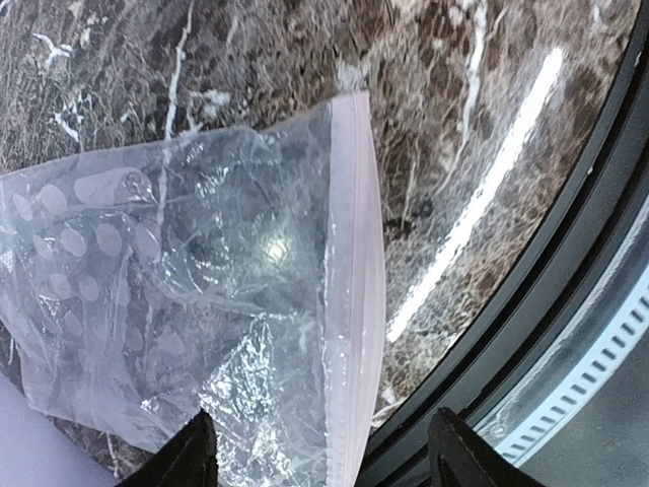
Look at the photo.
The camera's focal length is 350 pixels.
Q: Say whether point <375, 75> is located less than 100 millimetres from the camera that shot this.
A: no
Q: Distance of point <445, 274> relative to point <375, 75>? (Unit: mm) Say it as you would aloud.
A: one hundred fourteen millimetres
Q: Give me the range from the camera to point <526, 195>. (Unit: mm) Say it as you would aloud.
A: one hundred sixty-three millimetres
Q: Let me know the depth of point <182, 404>. (Unit: mm) Say it as you would aloud.
A: two hundred fifty-seven millimetres
Q: Quick one: depth of point <585, 166>? (Unit: mm) Say it as you would aloud.
A: one hundred fifty millimetres
Q: Can you tell me whether point <193, 249> or point <445, 274> is closer to the camera?
A: point <445, 274>
Q: Depth reading at point <144, 28>? (Unit: mm) Say it as you would aloud.
A: one hundred seventy-nine millimetres
Q: Now find how far point <193, 249> is from point <526, 195>. (Unit: mm) Say it as you would aloud.
A: two hundred one millimetres
